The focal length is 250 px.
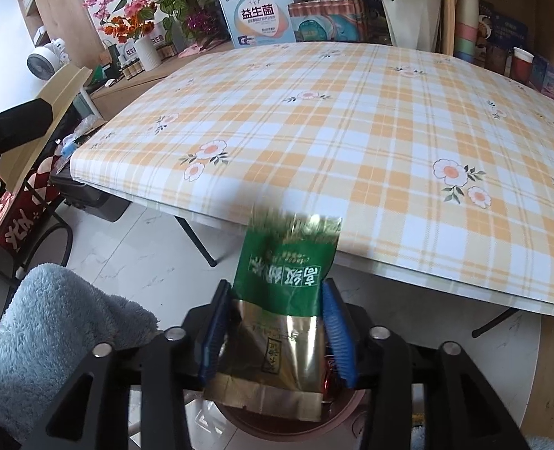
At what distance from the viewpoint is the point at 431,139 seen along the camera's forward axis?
23.3 centimetres

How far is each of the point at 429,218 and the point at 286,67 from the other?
41.5cm

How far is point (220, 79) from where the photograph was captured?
18.19 inches

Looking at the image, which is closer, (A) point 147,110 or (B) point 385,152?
(B) point 385,152

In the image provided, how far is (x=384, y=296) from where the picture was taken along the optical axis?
24.27 inches

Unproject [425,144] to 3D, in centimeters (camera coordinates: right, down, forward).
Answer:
(16.1, -8.8, 23.0)

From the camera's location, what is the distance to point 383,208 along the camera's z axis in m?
0.193

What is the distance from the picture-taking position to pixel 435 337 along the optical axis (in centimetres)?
51.3

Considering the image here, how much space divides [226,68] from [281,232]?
0.549 meters

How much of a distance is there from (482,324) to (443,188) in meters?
0.597

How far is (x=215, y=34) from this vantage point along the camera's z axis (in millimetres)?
881

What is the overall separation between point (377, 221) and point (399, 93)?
0.802ft

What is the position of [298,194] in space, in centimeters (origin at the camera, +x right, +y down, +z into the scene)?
(1.8, -2.6, 21.9)

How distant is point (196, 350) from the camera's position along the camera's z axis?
0.071 meters

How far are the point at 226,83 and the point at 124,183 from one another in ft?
0.911

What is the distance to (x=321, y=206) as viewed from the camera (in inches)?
8.21

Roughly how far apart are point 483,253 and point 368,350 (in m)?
0.158

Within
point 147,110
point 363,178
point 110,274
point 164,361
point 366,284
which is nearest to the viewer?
point 164,361

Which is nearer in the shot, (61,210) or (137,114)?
(137,114)

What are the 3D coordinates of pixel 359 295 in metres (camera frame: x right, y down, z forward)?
(0.221, 0.188, 0.635)

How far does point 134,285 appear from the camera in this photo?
0.793m

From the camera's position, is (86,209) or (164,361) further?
(86,209)

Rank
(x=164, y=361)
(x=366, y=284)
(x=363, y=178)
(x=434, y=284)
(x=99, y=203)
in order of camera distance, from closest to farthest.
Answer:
(x=164, y=361), (x=434, y=284), (x=363, y=178), (x=366, y=284), (x=99, y=203)
